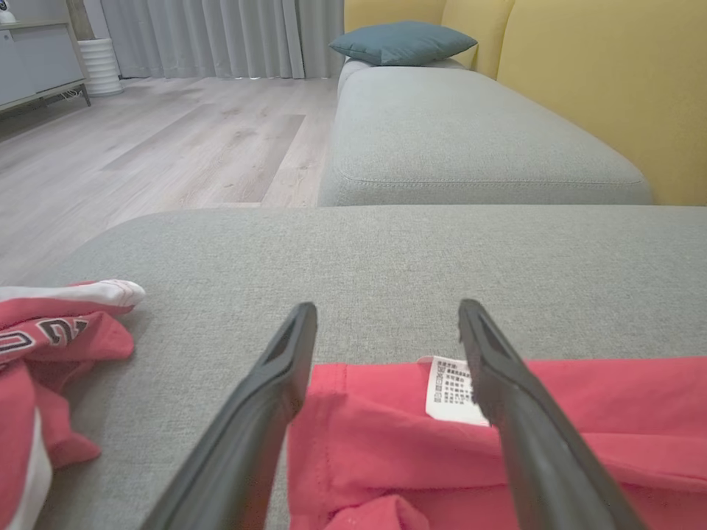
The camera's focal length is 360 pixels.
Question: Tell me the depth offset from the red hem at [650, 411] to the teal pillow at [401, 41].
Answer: Relative to the red hem at [650, 411], the teal pillow at [401, 41] is further back by 1306mm.

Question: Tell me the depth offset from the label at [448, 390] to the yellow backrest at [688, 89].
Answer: Relative to the label at [448, 390], the yellow backrest at [688, 89] is further back by 378mm.

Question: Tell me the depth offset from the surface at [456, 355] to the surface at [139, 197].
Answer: Relative to the surface at [456, 355], the surface at [139, 197] is further back by 1106mm.

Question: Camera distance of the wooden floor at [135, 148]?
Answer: The wooden floor at [135, 148] lies at roughly 1761mm from the camera.

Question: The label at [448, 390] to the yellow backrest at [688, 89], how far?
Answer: From the label at [448, 390] to the yellow backrest at [688, 89] it is 716mm.

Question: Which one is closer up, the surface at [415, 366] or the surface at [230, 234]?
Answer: The surface at [415, 366] and the surface at [230, 234] differ in depth, and the closer of them is the surface at [415, 366].

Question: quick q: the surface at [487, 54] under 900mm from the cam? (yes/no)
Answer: no

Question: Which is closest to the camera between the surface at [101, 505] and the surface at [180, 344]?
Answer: From the camera's viewpoint, the closer of the surface at [101, 505] and the surface at [180, 344] is the surface at [101, 505].

